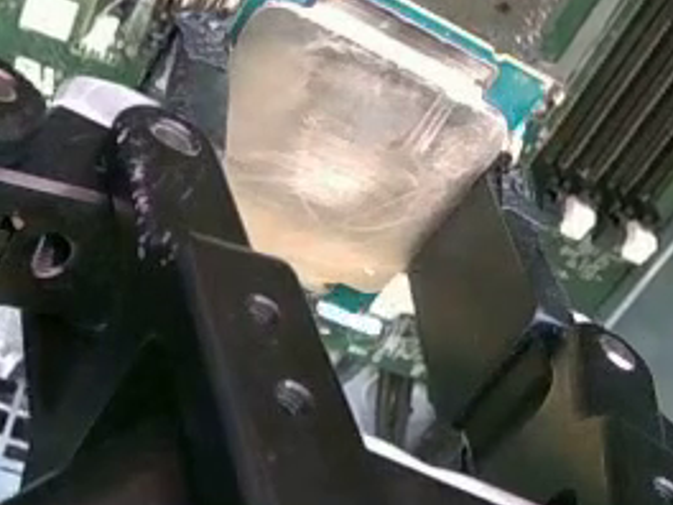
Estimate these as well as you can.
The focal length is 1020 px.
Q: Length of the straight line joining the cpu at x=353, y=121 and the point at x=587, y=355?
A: 4.7 cm
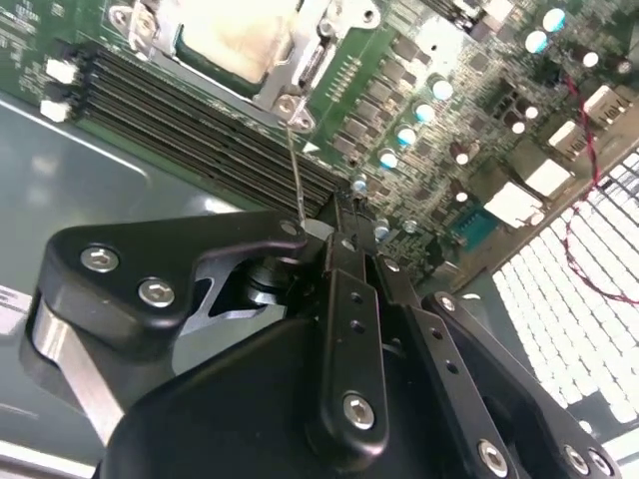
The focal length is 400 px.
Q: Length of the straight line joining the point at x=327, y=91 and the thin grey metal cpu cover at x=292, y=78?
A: 1.8 cm
